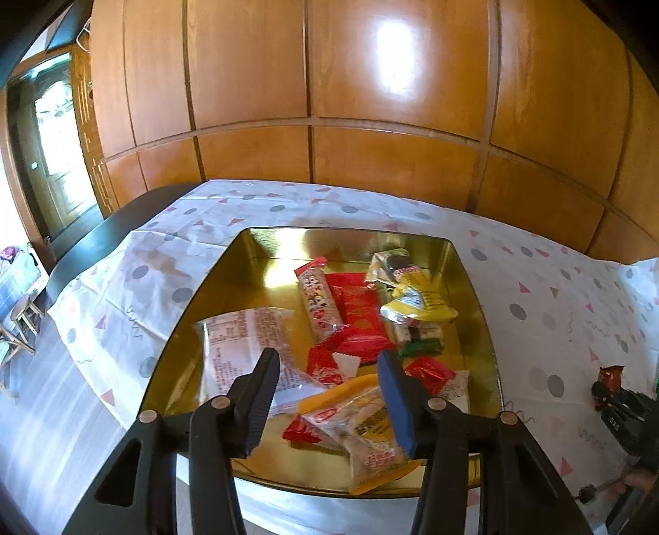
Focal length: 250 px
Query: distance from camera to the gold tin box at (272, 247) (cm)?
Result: 33.6
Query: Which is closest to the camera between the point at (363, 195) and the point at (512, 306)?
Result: point at (512, 306)
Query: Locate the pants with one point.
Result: Pants not found
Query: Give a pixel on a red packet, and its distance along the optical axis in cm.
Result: (361, 317), 24.9 cm
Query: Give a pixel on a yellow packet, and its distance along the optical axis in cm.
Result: (416, 301), 22.2 cm
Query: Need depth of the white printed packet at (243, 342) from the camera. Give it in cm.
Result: 17.8
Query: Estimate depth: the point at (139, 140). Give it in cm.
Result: 63.9
